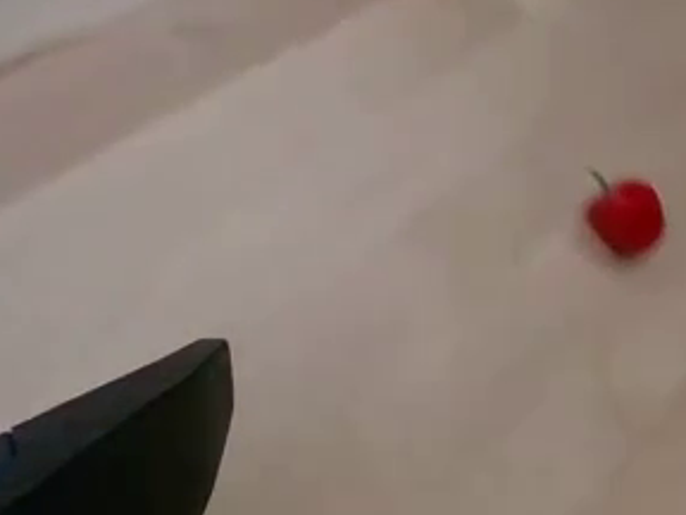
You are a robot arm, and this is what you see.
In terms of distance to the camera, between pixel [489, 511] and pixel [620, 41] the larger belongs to pixel [620, 41].
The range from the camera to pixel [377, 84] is 13.8 inches.
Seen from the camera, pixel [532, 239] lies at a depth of 13.8 inches.
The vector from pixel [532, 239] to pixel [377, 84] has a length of 3.9 inches.
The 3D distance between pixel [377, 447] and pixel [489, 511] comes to 2.1 inches.
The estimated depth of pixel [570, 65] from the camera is 15.2 inches.
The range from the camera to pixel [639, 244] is 13.7 inches.
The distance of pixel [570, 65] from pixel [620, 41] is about 1.5 inches.
